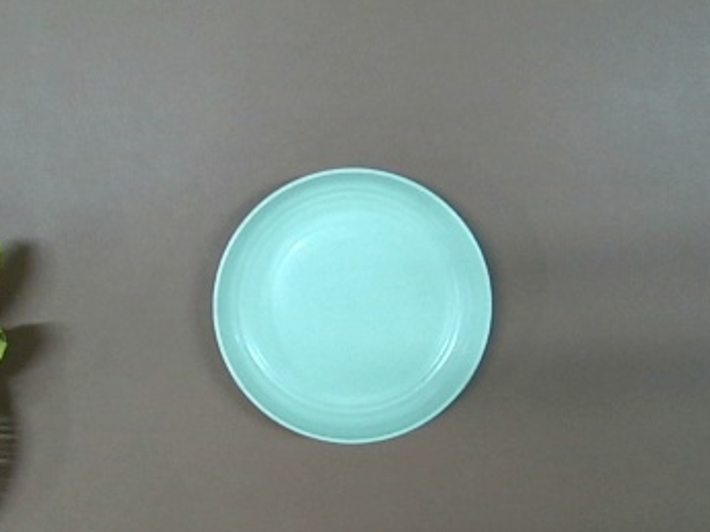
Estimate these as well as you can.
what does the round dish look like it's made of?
It looks like smooth glazed ceramic or hard plastic, can't tell which from here.
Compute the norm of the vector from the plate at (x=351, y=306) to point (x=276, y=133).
Approximately 0.14 m.
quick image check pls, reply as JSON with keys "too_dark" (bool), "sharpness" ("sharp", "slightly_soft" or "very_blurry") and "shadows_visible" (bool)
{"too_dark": false, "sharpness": "slightly_soft", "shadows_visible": true}
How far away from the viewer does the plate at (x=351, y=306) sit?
The camera is 0.58 m from the plate at (x=351, y=306).
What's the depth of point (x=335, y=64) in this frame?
It's roughly 0.57 m from the lens.
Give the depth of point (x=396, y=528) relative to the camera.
Depth: 0.61 m.
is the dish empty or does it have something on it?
empty
